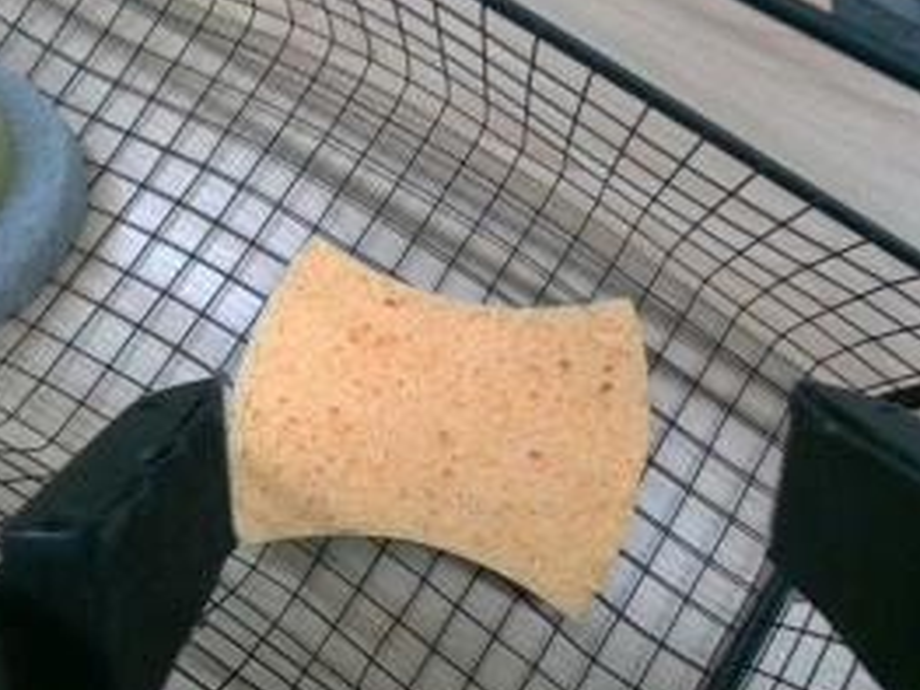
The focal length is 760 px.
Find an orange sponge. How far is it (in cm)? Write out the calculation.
Pixel: (449, 415)
Opposite edges: (236, 375), (642, 467)
Apparent size = sqrt((642 - 236)^2 + (467 - 375)^2) = 416 px
Real size: about 10.0 cm
Depth = focal length * real size / apparent size = 760 * 10.0 / 416 = 18.3 cm
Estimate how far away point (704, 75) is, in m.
0.235
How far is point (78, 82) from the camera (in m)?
0.231
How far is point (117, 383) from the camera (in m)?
0.213
